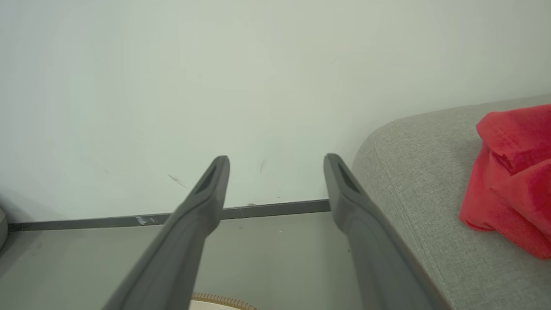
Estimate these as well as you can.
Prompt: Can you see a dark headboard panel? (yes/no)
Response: no

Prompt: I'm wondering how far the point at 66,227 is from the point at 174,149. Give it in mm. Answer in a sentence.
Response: I'd say 638 mm.

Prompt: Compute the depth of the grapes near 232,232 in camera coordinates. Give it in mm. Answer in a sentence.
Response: I can't spot any grapes.

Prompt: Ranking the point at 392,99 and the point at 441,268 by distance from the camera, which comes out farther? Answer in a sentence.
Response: The point at 392,99 is deeper.

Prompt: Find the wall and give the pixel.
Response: 244,78

